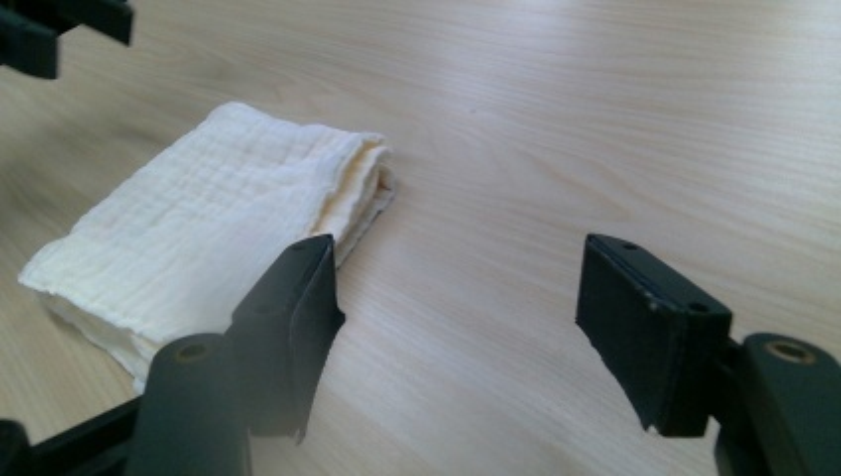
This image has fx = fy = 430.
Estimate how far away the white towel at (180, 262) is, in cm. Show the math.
True size ≈ 15.6 cm
Edge pixels: (87, 336), (344, 133)
Size in pixels = √((344 − 87)² + (336 − 133)²) = 328 px
Distance from the camera = focal length × true size ÷ size in pixels = 430 × 15.6 ÷ 328 = 20.5 cm
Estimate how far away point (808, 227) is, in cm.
17.4
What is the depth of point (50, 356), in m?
0.20
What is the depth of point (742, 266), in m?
0.17
